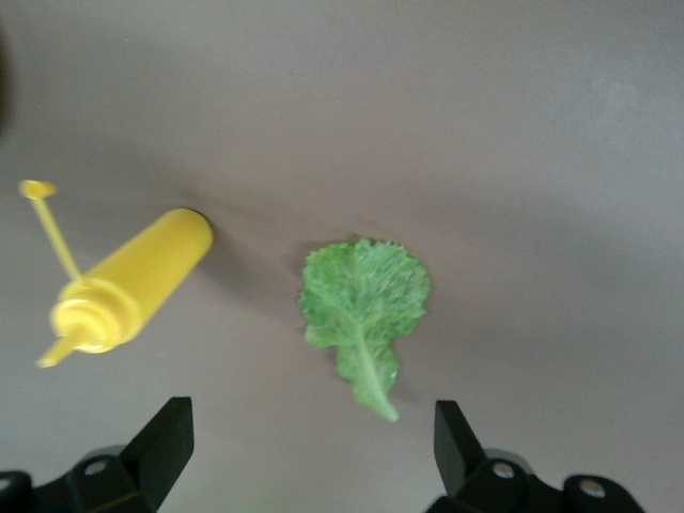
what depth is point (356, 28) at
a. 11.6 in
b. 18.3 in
a
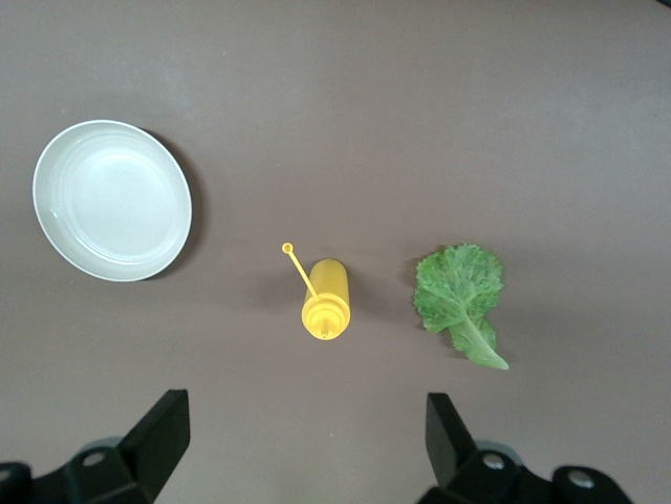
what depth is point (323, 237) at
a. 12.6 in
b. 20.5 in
b
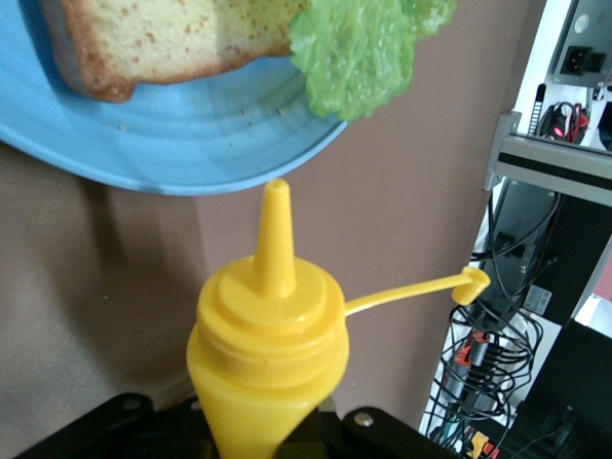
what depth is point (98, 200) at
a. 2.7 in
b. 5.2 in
b
